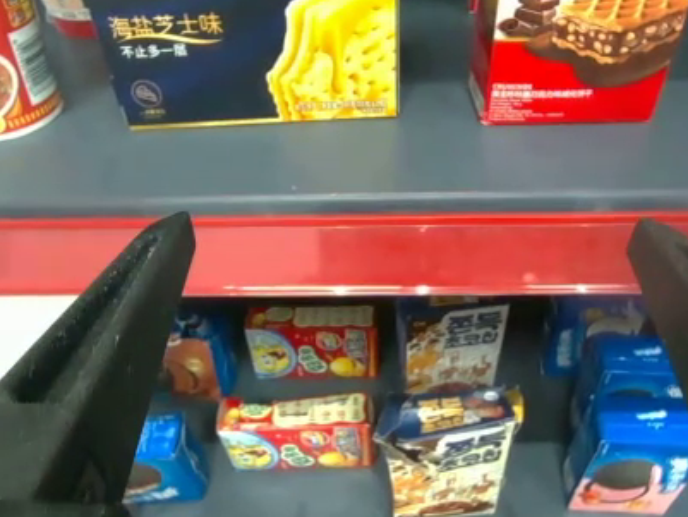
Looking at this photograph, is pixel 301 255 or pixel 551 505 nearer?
pixel 301 255

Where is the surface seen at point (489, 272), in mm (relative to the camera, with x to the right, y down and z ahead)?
(73, 7, 280)

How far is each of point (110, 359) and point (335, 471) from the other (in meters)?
0.56

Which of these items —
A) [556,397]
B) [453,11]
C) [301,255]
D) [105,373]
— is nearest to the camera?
[105,373]

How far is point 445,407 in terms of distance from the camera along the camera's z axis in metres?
0.48

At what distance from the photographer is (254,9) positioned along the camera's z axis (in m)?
0.29

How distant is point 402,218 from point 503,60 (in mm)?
106

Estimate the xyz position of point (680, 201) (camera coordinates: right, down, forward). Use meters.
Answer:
(0.166, -0.028, 0.273)

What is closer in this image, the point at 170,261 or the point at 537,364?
the point at 170,261

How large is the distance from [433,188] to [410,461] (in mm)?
289

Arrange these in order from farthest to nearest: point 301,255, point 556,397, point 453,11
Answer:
1. point 556,397
2. point 453,11
3. point 301,255

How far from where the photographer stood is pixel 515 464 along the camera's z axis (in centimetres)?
60.3

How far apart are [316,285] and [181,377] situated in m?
0.39

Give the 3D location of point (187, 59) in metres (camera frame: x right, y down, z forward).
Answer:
(-0.083, -0.107, 0.309)

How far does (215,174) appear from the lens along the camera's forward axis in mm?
300

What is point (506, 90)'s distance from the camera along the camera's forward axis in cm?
31.0

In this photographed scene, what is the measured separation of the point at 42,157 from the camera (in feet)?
1.06

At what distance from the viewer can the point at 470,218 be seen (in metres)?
0.27

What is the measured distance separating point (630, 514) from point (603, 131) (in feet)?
1.45

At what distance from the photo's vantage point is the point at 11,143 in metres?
0.34

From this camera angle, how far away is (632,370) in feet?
1.68

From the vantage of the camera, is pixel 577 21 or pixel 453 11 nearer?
pixel 577 21

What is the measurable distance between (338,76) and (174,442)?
1.272ft
